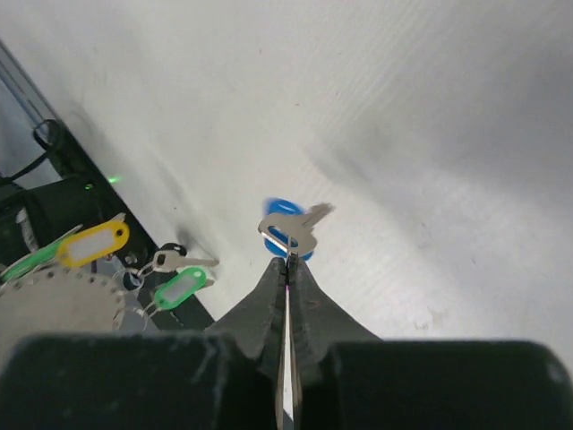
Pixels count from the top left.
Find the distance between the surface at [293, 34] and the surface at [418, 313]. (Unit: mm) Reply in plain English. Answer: In the real scene, the surface at [293, 34] and the surface at [418, 313] are separated by 165 mm, point to point.
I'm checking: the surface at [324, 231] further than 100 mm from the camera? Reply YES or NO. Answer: YES
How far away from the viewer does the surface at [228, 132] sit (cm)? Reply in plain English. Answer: The surface at [228, 132] is at a depth of 26.2 cm.
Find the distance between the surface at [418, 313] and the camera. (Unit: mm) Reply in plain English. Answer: The surface at [418, 313] lies at roughly 213 mm from the camera.
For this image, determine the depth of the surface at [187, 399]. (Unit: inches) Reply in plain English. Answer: The surface at [187, 399] is at a depth of 1.2 in.
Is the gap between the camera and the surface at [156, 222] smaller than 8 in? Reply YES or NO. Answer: NO
